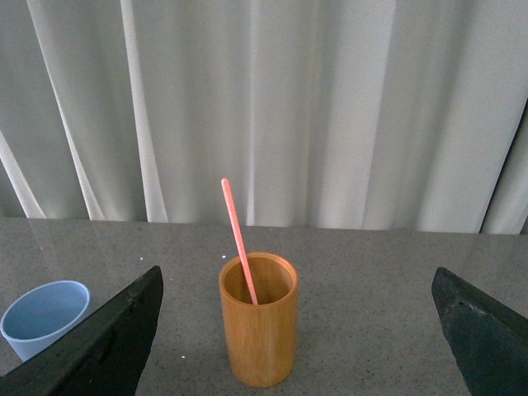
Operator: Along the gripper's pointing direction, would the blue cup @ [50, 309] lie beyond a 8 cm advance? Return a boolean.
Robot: True
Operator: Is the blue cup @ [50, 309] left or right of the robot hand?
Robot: My answer: left.
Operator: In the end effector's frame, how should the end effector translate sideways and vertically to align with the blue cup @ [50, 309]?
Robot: The gripper should go 25.3 cm left and 22.3 cm down.
